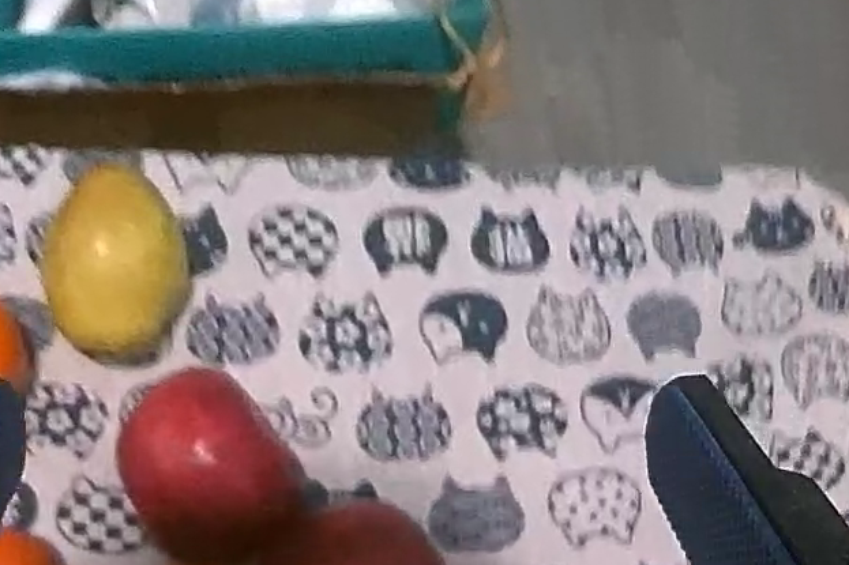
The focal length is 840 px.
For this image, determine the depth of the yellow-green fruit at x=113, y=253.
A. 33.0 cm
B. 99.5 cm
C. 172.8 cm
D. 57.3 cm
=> A.
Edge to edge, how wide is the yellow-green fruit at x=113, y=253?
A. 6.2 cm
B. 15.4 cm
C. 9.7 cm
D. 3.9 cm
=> A.
